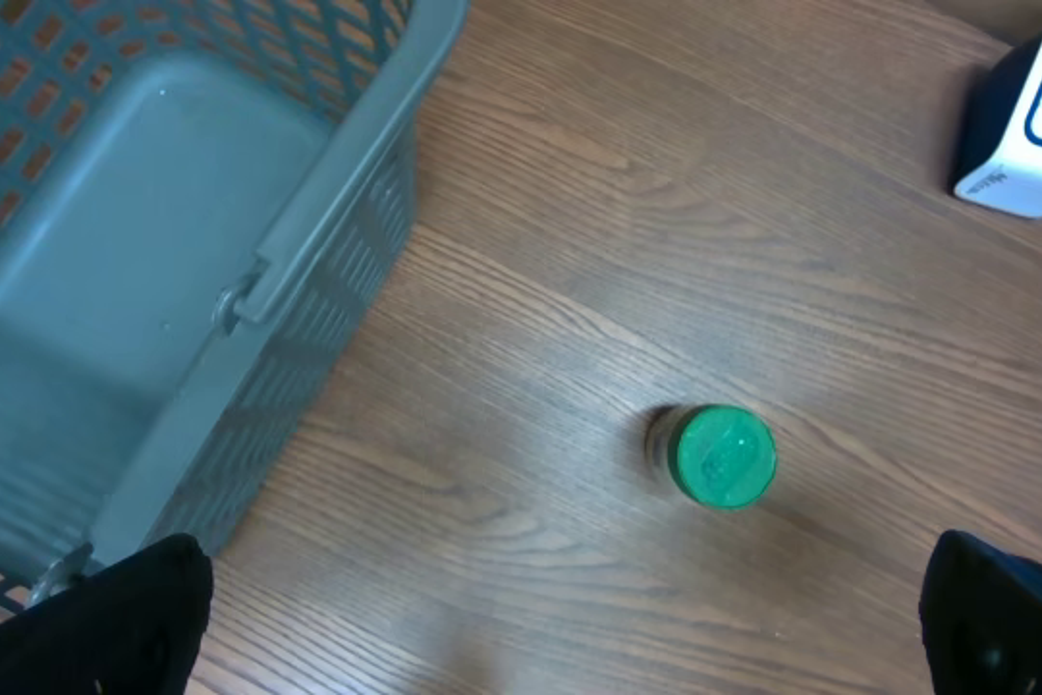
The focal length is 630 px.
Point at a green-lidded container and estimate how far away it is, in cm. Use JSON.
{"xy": [709, 441], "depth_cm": 39.4}
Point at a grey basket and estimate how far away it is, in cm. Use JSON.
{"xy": [172, 136], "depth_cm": 46.8}
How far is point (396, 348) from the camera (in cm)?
46.7
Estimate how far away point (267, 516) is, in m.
0.447
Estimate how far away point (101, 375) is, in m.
0.445
